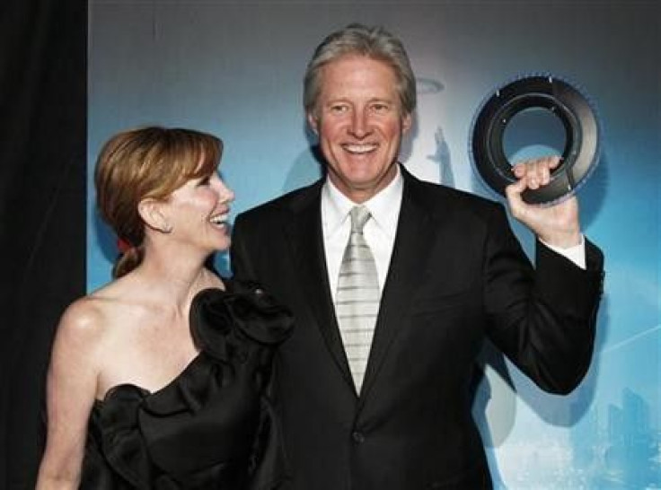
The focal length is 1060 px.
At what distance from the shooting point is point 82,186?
3.17m

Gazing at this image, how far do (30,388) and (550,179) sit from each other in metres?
1.70

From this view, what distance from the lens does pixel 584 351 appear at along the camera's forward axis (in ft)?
7.11

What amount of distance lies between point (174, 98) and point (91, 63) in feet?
0.90

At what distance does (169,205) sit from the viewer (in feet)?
7.16

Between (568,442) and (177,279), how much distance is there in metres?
1.48

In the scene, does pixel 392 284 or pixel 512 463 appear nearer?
pixel 392 284

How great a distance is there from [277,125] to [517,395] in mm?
1080

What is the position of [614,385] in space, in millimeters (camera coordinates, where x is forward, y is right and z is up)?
(3139, 839, -415)

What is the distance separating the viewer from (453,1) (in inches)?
125

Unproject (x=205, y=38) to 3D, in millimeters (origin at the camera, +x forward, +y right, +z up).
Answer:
(3199, -377, 623)

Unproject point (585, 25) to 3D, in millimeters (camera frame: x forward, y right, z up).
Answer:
(3156, 756, 652)

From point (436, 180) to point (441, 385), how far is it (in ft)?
3.49

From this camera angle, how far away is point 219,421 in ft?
6.99

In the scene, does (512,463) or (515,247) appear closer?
(515,247)

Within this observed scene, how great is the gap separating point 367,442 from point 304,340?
0.25m

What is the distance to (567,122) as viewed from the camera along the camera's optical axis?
2.41 metres

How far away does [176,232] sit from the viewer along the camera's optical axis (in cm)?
220

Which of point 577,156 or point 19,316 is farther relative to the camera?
point 19,316

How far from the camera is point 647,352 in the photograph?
313cm

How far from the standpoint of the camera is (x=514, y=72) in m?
3.15
